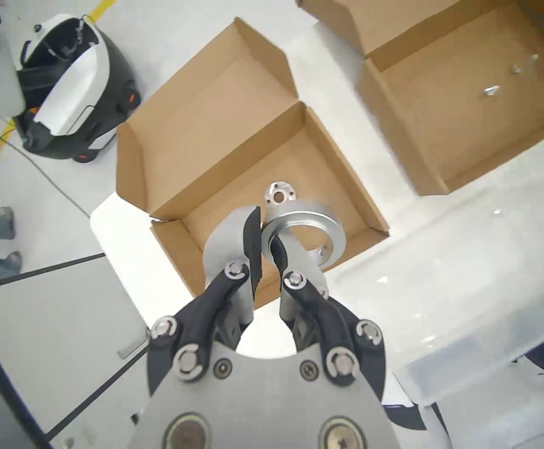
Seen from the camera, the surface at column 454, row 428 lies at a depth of 297 millimeters.
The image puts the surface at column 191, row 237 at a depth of 404 millimeters.
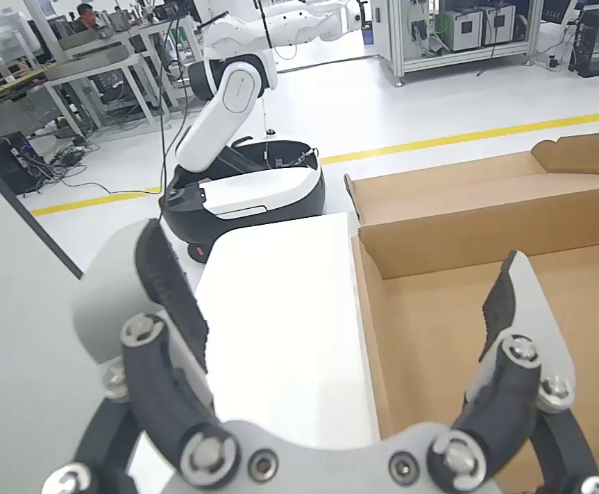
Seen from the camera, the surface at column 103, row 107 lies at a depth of 3695 millimeters.
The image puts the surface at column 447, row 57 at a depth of 2608 millimeters.
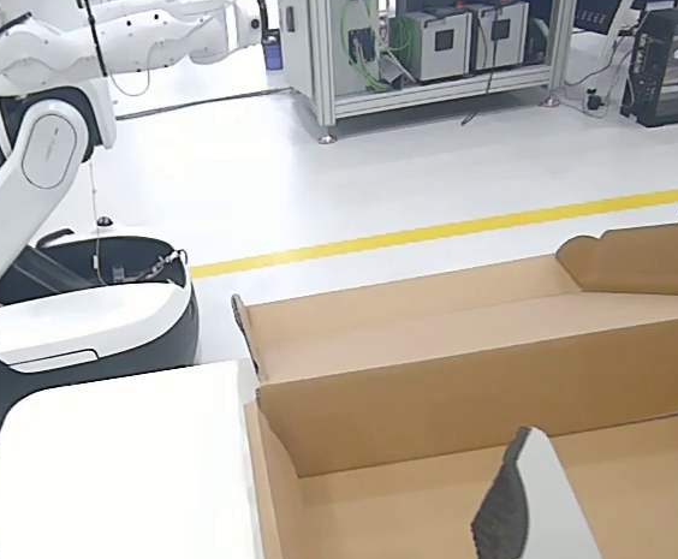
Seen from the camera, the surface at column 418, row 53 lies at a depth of 3155 millimeters.
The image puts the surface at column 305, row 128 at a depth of 3306 millimeters.
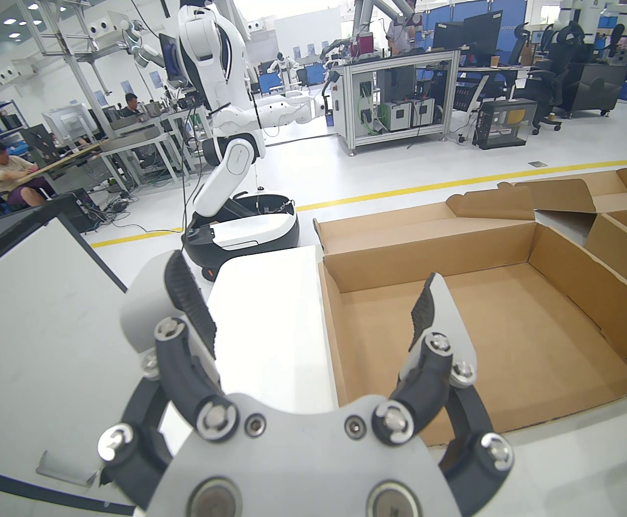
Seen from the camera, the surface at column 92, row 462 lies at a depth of 336 millimeters.
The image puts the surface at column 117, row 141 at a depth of 2850 millimeters.
